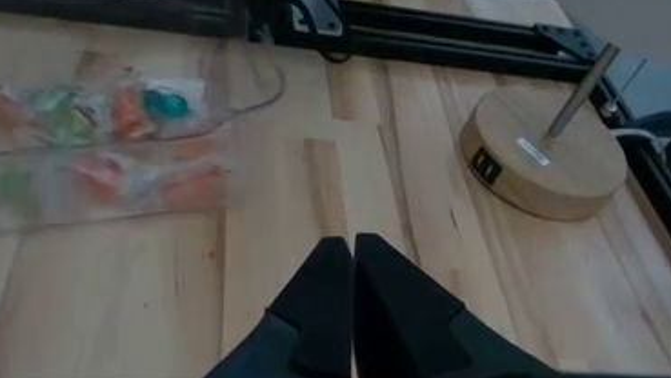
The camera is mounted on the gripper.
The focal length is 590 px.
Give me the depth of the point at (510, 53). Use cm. 66.5 cm from the camera.
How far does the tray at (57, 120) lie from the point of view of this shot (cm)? Approximately 45.7 cm.
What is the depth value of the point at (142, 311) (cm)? Roughly 37.1 cm from the viewpoint.
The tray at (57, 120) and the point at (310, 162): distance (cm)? The distance is about 20.9 cm.
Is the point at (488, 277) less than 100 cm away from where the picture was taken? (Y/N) Y
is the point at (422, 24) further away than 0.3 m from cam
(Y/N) Y
